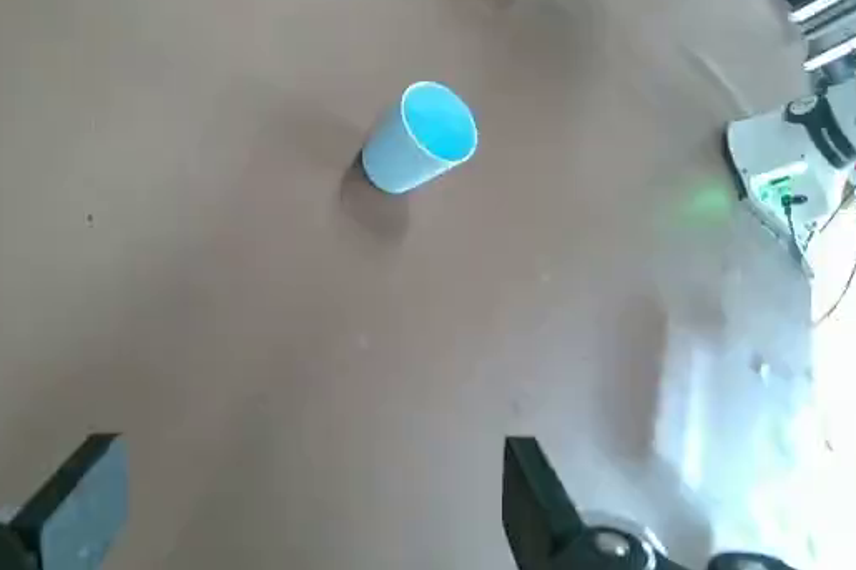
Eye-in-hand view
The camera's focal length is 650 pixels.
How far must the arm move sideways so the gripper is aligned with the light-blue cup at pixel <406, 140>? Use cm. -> 4.5 centimeters to the right
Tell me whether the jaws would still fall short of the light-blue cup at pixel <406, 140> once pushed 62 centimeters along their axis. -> no
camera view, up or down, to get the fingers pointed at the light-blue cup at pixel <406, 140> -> up
